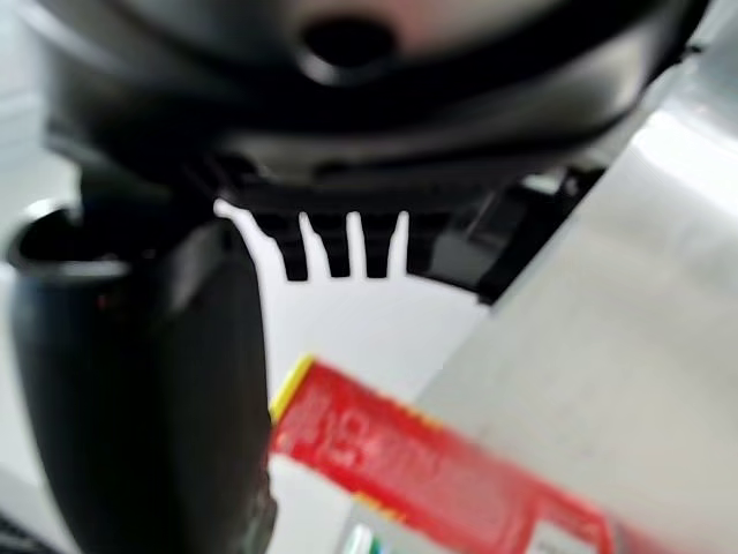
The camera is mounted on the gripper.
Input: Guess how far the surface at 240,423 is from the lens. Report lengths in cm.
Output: Roughly 7.0 cm from the viewpoint.
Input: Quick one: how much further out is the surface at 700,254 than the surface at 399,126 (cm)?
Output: Around 21.0 cm deeper.
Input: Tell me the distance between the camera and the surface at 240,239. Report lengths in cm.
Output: About 6.7 cm from the camera.
